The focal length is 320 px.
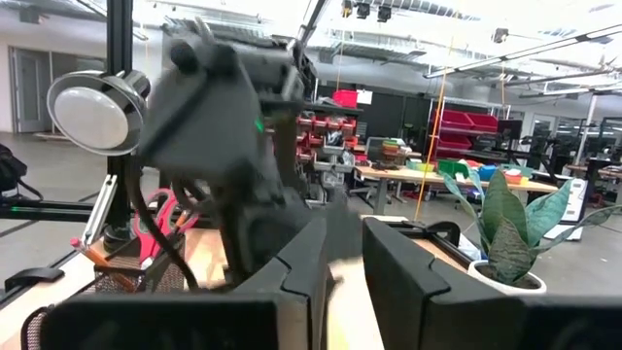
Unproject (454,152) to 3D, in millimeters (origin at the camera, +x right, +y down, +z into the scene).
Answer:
(1986, -344, 4374)

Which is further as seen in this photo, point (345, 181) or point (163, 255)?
point (345, 181)

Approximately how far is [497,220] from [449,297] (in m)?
0.411

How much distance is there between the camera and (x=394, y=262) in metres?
0.074

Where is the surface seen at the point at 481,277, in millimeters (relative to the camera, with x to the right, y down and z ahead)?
(237, 141, 437)

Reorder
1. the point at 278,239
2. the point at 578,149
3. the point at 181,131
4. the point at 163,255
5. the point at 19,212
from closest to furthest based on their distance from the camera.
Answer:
the point at 181,131
the point at 278,239
the point at 163,255
the point at 19,212
the point at 578,149

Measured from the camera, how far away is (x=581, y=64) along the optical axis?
4.691 m

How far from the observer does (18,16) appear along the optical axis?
167.71 inches

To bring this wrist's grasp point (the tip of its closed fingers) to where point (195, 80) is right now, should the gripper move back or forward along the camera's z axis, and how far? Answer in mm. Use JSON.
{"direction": "forward", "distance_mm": 61}

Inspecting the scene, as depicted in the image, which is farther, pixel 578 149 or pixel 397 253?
pixel 578 149

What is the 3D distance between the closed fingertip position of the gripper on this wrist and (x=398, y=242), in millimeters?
30

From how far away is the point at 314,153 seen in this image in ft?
7.552

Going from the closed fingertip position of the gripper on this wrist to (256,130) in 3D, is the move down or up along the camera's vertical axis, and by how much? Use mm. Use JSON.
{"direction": "up", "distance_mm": 44}

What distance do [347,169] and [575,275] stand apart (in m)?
2.202

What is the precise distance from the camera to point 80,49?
440.3 cm

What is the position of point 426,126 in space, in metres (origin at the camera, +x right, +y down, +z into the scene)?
(1.731, -0.759, 4.762)

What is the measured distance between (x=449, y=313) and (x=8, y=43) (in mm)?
6267

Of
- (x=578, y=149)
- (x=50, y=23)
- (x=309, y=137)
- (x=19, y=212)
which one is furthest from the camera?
(x=50, y=23)

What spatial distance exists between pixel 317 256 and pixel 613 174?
4.903 meters

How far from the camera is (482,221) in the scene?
42.6 cm

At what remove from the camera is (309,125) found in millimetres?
2292

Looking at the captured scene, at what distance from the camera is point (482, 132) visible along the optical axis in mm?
4209

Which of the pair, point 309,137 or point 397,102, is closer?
point 309,137

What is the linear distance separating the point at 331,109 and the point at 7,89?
495.0 centimetres

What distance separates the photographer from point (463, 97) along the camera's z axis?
199.64 inches

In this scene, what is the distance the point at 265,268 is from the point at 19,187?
859 millimetres

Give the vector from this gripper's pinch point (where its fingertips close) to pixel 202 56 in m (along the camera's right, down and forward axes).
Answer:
(-0.071, -0.084, 0.062)
